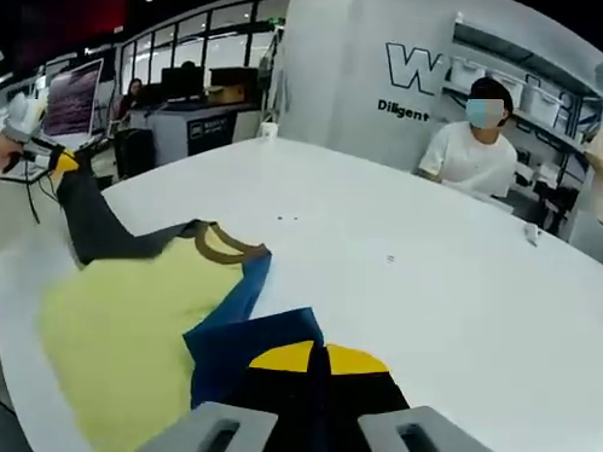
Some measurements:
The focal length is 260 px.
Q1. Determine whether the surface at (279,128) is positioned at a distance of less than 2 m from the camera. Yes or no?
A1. No

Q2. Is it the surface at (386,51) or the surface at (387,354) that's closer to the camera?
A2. The surface at (387,354)

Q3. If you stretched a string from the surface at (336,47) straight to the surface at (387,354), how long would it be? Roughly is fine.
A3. 2.6 m

